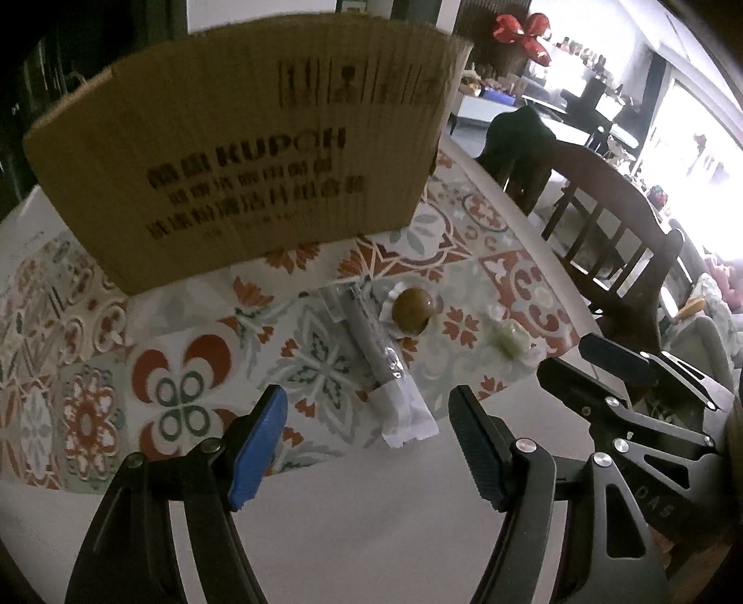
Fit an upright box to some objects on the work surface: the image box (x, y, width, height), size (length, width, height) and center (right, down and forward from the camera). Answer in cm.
clear plastic packet: [321, 283, 117, 165]; [10.2, 2.9, 1.7]; [0.2, 3.1, 15.5] cm

